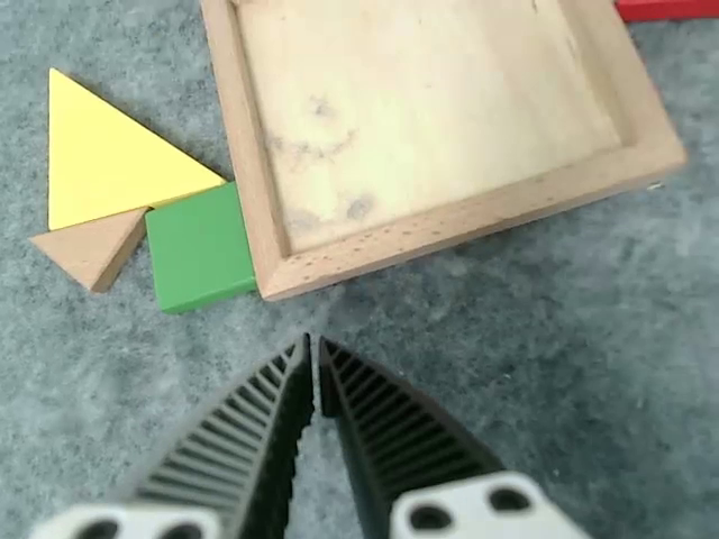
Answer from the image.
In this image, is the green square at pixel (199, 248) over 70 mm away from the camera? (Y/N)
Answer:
Y.
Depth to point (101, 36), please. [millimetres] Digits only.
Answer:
203
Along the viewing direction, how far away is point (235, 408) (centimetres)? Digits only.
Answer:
9.8
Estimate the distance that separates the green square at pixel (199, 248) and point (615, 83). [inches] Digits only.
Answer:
5.0
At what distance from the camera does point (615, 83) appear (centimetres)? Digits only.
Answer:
13.3
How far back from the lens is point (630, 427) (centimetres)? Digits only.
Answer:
12.4
